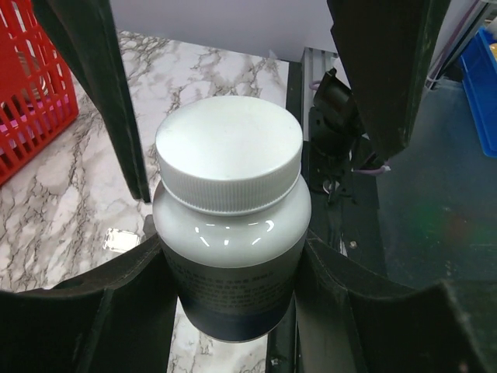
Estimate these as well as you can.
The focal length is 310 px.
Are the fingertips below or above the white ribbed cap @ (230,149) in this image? The fingertips appear below the white ribbed cap @ (230,149) in the image.
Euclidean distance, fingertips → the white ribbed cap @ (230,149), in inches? My estimate: 3.2 inches.
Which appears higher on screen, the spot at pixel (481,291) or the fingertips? In the image, the fingertips appear higher than the spot at pixel (481,291).
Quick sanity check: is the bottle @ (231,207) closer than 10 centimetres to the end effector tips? yes
